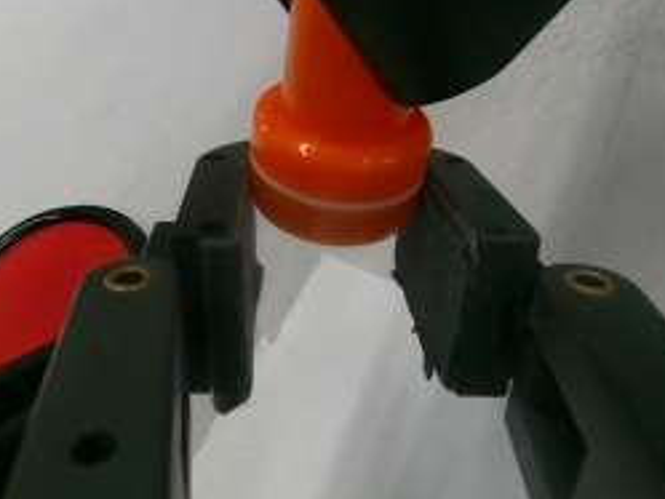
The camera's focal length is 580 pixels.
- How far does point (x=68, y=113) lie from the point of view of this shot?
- approximately 23.1 cm
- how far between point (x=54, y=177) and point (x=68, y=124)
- approximately 2.7 cm
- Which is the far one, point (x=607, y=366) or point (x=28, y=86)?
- point (x=28, y=86)
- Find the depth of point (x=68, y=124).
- approximately 22.8 cm
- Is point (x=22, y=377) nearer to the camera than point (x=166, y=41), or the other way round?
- point (x=22, y=377)
